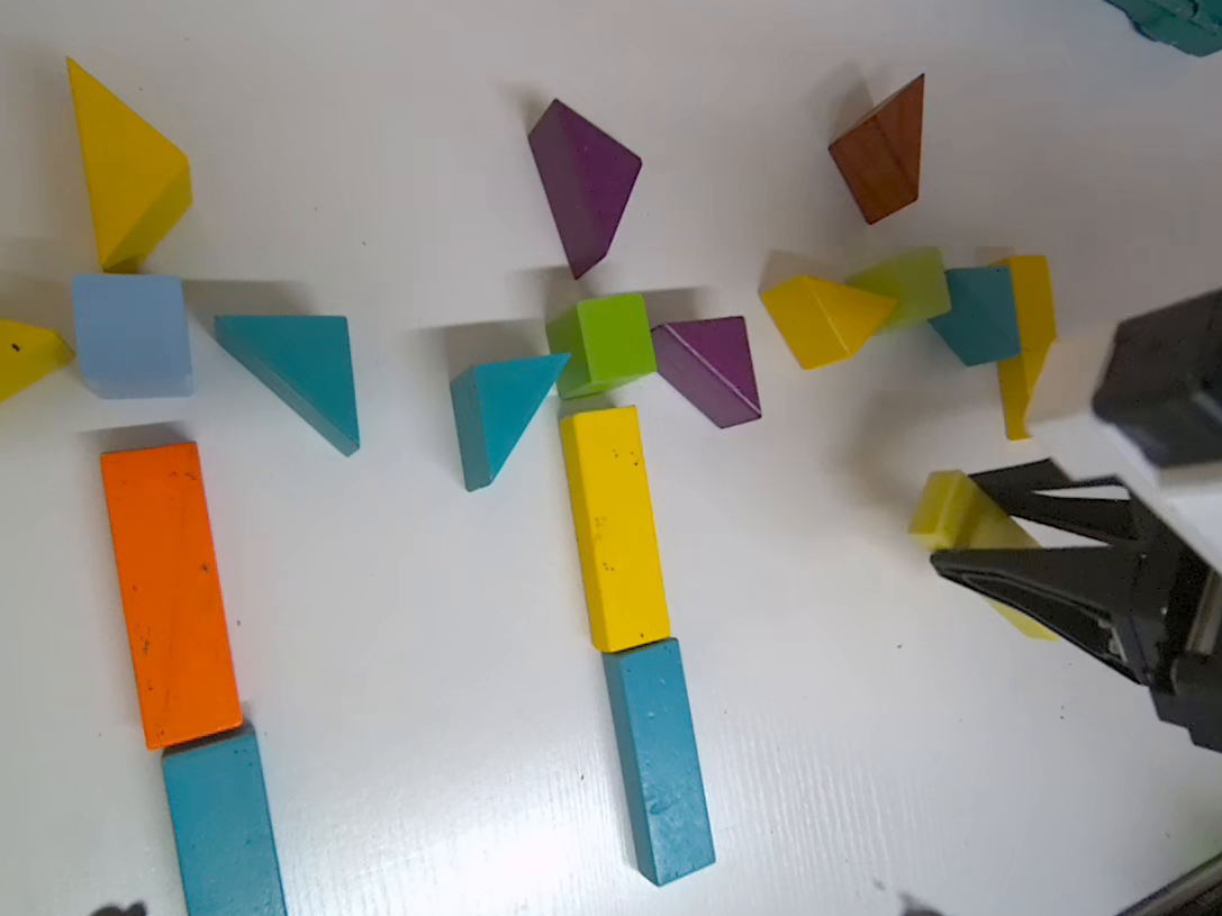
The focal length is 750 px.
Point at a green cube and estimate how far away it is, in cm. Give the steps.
Position in the image: (600, 330)
Opposite edges: (562, 352), (650, 335)
Span in pixels = √((650 - 562)² + (352 - 335)²) = 90 px
True span ≈ 3.5 cm
Distance from the camera = focal length · true span / span in pixels = 750 · 3.5 / 90 = 29.2 cm
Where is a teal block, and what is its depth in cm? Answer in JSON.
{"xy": [210, 774], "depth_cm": 24.2}
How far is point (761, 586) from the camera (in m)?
0.342
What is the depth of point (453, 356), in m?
0.293
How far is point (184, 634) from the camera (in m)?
0.242
